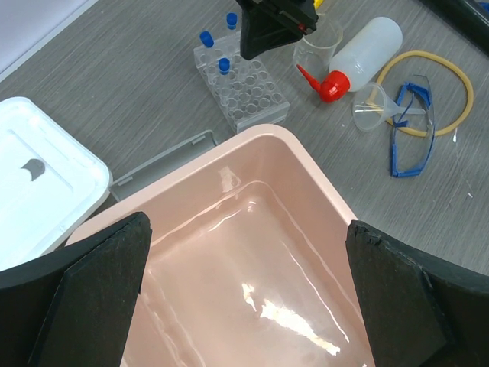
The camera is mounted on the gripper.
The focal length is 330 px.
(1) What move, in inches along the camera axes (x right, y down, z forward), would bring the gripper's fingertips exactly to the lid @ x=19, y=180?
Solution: (-10.7, -0.9, 9.2)
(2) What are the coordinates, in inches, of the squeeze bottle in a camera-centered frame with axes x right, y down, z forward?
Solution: (6.1, -7.1, 17.4)
